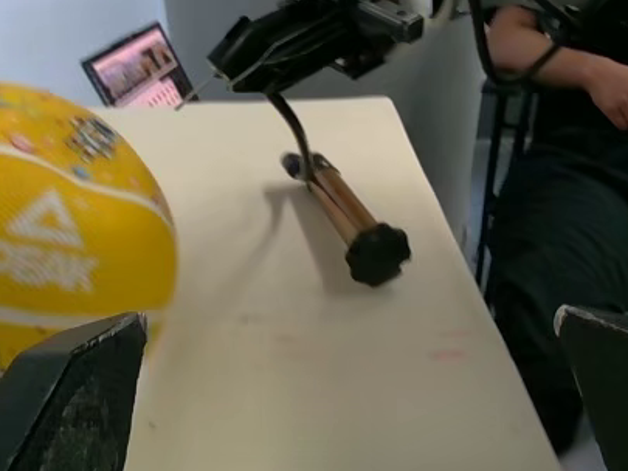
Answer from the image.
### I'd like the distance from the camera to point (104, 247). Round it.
~25 centimeters

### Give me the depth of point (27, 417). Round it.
~6 centimeters

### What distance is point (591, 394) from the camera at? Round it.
~9 centimeters

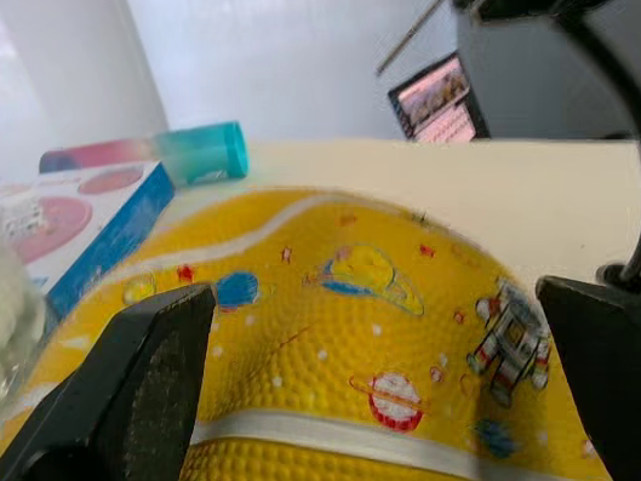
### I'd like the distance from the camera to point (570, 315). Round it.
~9 centimeters

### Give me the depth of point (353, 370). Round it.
~10 centimeters

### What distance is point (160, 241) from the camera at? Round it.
~14 centimeters

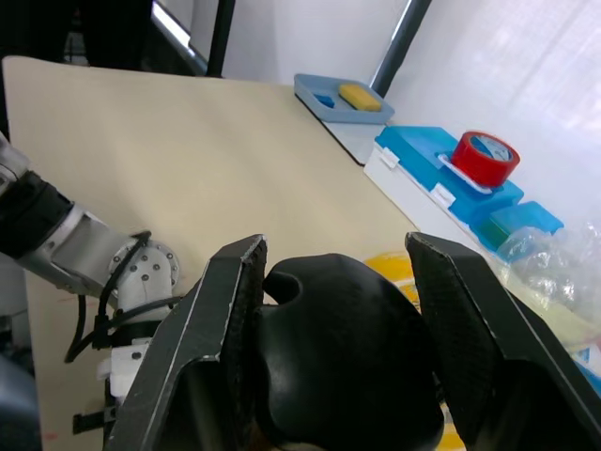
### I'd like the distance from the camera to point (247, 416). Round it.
~7 centimeters

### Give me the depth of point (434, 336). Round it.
~8 centimeters

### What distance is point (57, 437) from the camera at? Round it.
~27 centimeters

